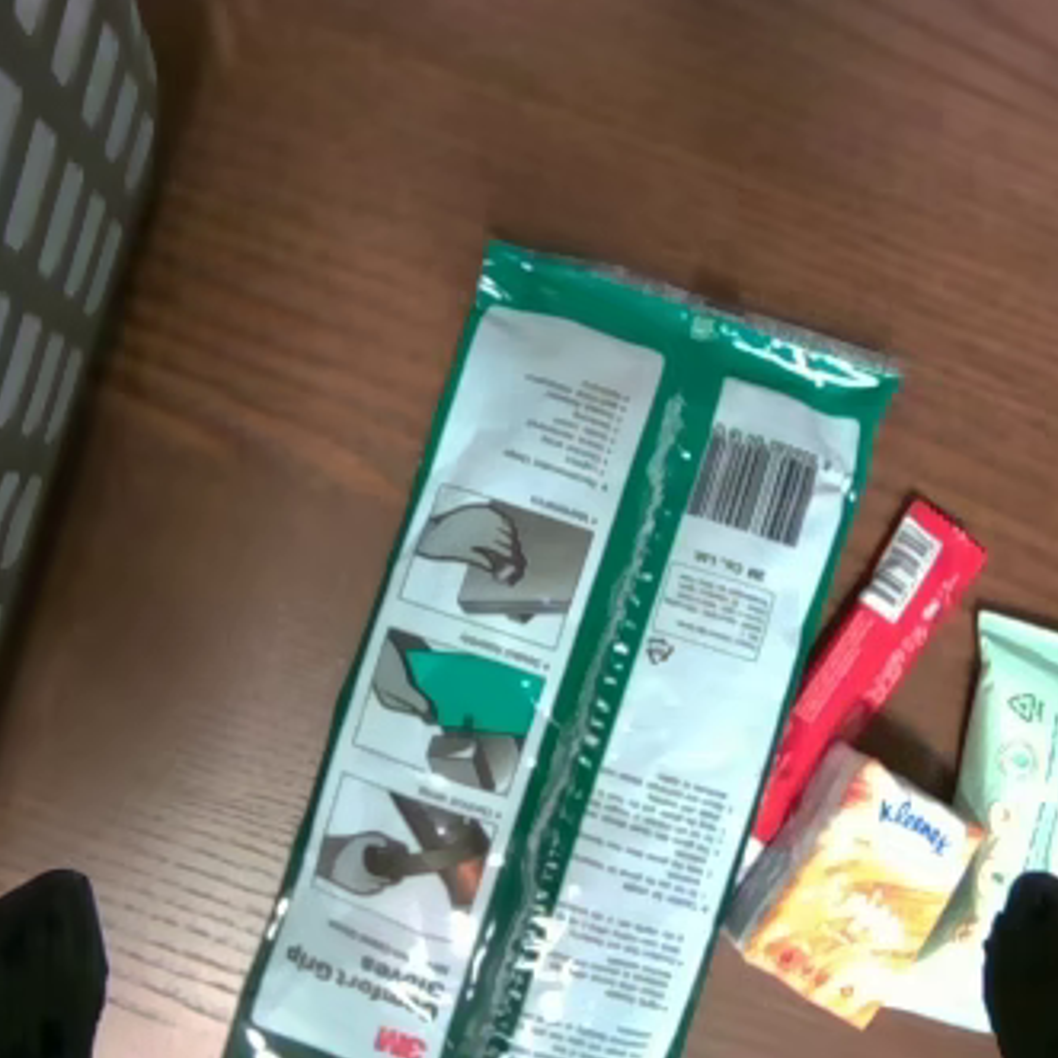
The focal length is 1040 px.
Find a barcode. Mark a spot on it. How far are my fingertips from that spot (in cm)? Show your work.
Where the fingertips would meet: at (530, 928), depth ~ 9.5 cm
Barcode: at (759, 477), depth ~ 32.8 cm
Ahead = object depth - fingertip depth = 32.8 - 9.5 = 23.3 cm
Right of the fingertips ~ 7.0 cm
Down from the fingertips ~ -6.0 cm
Total distance = sqrt(ahead**2 + right**2 + down**2) = sqrt(23.3**2 + 7.0**2 + (-6.0)**2) = 25.1 cm
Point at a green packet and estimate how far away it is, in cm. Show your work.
Pixel: (644, 468)
Edges: (351, 679), (749, 809)
Apparent span = sqrt((749 - 351)**2 + (809 - 679)**2) = 419 px
Physical span ~ 13.0 cm
Depth = focal length * physical span / apparent span = 1040 * 13.0 / 419 = 32.3 cm
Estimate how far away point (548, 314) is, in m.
0.330
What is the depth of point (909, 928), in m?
0.320
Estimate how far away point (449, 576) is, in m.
0.322
